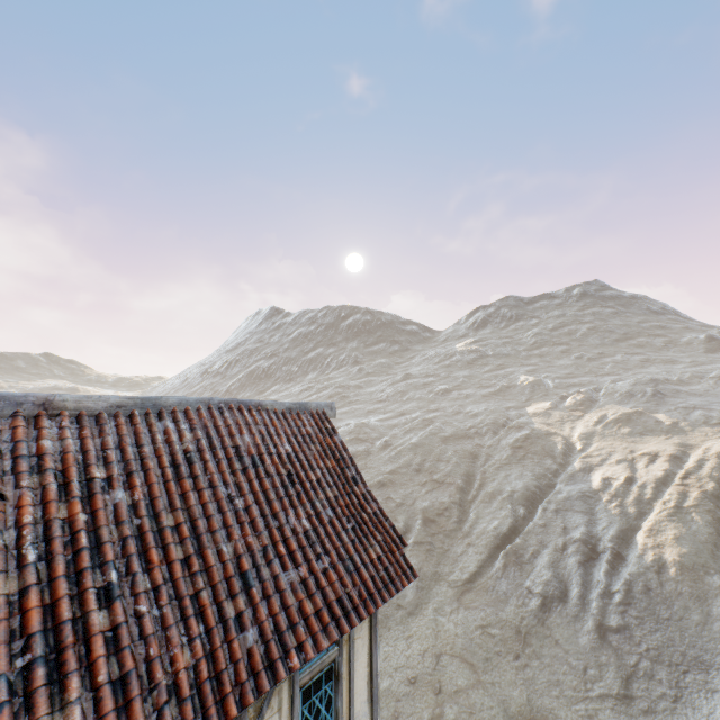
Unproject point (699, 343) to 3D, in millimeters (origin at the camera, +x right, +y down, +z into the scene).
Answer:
(61242, -2945, 65000)

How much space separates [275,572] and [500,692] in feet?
64.3

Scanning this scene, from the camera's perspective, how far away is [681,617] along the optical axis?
60.0 feet

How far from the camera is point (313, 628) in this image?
4480 millimetres

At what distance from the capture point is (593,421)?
40.5 meters

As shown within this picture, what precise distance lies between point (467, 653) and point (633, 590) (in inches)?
391

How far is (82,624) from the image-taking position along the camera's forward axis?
323 centimetres

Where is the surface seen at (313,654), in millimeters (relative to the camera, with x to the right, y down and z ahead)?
(-552, 3479, 4258)

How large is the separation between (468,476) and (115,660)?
3477 cm

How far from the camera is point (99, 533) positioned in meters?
3.79

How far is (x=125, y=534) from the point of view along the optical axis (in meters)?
3.92

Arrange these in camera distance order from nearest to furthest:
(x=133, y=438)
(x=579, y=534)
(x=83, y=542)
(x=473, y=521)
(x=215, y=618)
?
(x=83, y=542) → (x=215, y=618) → (x=133, y=438) → (x=579, y=534) → (x=473, y=521)

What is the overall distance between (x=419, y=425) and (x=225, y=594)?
143ft

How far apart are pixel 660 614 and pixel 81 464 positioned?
2649cm

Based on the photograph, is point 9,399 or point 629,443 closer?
point 9,399

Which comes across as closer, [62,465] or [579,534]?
[62,465]

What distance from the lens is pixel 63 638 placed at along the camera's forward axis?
3.06 meters

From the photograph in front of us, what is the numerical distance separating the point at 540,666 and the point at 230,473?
21.4 metres

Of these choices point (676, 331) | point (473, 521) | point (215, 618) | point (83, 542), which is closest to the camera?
point (83, 542)

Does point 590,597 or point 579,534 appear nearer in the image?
point 590,597

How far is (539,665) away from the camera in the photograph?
1794 cm

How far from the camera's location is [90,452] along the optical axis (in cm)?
430

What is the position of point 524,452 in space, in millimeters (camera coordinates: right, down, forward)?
(16524, 9305, 36094)
